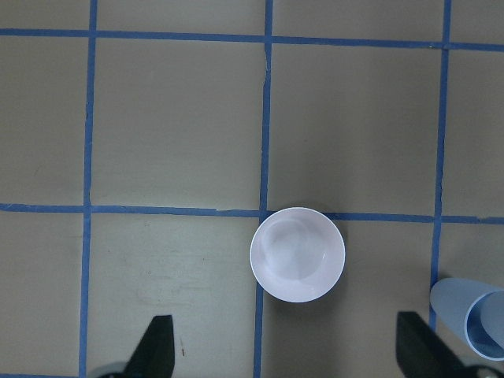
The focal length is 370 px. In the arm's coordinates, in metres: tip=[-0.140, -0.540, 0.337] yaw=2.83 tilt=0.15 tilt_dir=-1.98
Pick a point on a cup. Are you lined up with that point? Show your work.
Cup: pixel (459, 299)
Going straight down, the gripper lands at: (262, 241)
Gap right in the image: about 0.228 m
Gap up in the image: about -0.065 m
Image right, in the arm's axes = (cos(yaw), sin(yaw)) = (cos(2.83), sin(2.83)) = (-0.952, 0.307)
Image up, in the arm's axes = (-sin(yaw), cos(yaw)) = (-0.307, -0.952)
Move = gap right * image right + gap up * image up = 0.228 * (-0.952, 0.307) + (-0.065) * (-0.307, -0.952) = (-0.197, 0.132) m
Goal = tip + move = (-0.140, -0.540) + (-0.197, 0.132) = (-0.337, -0.408) m
Distance to move = sqrt((-0.197)^2 + 0.132^2) = 0.237 m
Lined up (within 0.02 m)? 0.237 >= 0.02, so no
